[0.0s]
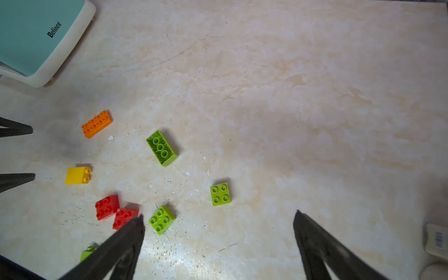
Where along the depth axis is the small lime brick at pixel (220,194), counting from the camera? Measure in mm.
273 millimeters
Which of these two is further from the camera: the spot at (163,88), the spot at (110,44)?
The spot at (110,44)
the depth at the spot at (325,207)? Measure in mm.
263 millimeters
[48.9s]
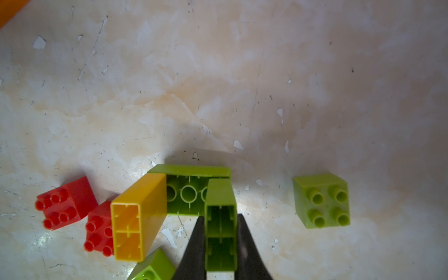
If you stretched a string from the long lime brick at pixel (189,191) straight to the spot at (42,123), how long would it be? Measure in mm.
157 millimeters
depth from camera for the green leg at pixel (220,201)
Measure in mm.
77 millimeters
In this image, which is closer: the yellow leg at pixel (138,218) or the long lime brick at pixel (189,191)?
The yellow leg
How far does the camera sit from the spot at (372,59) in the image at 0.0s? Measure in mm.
328 millimeters
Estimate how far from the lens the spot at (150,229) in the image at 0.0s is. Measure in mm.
289 millimeters
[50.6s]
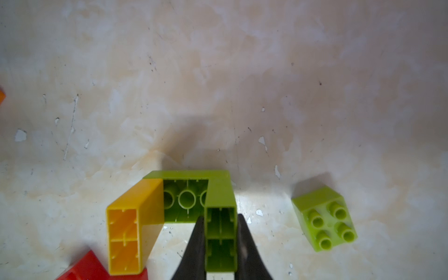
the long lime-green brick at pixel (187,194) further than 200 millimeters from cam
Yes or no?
No
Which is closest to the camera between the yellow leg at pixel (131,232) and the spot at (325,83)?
The yellow leg at pixel (131,232)
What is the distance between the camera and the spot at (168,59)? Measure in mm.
132 millimeters
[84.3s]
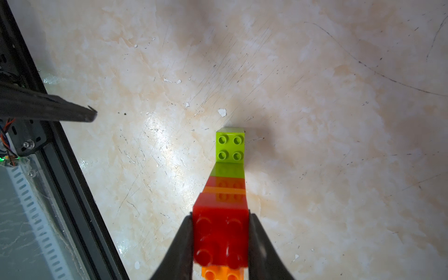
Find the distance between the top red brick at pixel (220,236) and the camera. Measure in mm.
87 millimeters
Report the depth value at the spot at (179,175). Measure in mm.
245 millimeters
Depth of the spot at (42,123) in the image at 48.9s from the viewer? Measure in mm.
149 millimeters
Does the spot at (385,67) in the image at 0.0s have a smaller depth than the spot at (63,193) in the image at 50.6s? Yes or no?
No
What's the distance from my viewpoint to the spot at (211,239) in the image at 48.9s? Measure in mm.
74 millimeters
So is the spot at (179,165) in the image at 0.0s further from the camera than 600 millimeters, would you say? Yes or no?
No
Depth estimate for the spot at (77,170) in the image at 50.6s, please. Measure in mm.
145 millimeters
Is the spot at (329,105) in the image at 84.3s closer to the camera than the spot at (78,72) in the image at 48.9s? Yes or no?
No
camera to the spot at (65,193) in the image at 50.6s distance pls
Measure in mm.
148 millimeters
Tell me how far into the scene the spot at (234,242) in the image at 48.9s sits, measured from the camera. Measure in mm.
75 millimeters
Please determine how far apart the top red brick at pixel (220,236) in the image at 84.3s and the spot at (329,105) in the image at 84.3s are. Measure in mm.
215 millimeters
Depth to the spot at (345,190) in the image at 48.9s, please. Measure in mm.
113 millimeters
